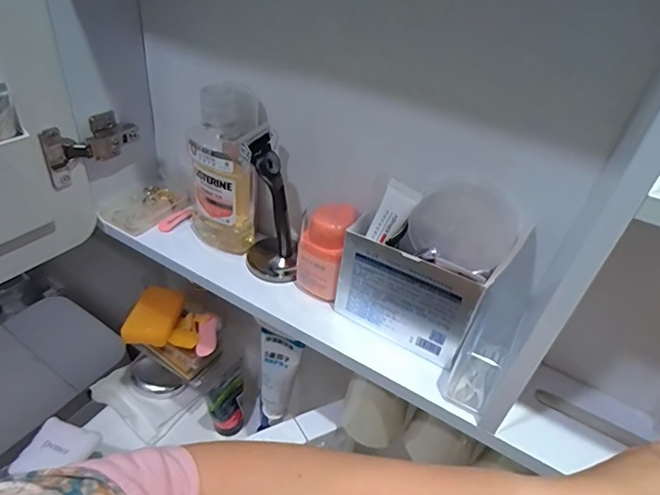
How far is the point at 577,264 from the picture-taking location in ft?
0.87

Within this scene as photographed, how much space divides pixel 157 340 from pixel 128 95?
0.31 metres

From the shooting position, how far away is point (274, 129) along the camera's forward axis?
44.1cm

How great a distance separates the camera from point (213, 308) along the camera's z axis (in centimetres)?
65.5

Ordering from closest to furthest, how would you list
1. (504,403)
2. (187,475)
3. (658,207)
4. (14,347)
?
1. (658,207)
2. (187,475)
3. (504,403)
4. (14,347)

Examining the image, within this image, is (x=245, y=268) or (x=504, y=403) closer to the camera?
(x=504, y=403)

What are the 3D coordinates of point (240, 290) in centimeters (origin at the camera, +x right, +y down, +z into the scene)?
(-9.3, 4.5, 46.2)

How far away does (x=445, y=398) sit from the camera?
0.38 metres

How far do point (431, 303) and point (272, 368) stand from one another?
0.760 feet

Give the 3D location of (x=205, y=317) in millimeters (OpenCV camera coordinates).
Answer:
(-175, 98, 627)

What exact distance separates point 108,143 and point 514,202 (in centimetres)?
40.2

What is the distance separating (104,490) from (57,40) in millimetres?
380

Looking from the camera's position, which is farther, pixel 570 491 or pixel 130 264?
pixel 130 264

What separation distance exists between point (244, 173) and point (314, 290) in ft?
0.44

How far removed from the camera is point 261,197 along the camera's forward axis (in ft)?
1.64

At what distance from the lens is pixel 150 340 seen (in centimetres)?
57.5

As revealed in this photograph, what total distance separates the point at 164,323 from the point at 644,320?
50.8 centimetres

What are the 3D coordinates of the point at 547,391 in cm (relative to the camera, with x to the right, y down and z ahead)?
(18.5, 12.3, 40.2)

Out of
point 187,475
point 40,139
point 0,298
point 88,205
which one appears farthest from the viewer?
point 0,298

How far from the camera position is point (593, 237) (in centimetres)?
25.3

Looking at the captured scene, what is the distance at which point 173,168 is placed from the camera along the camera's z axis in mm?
571

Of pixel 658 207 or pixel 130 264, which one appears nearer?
pixel 658 207

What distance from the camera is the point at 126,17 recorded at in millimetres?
446
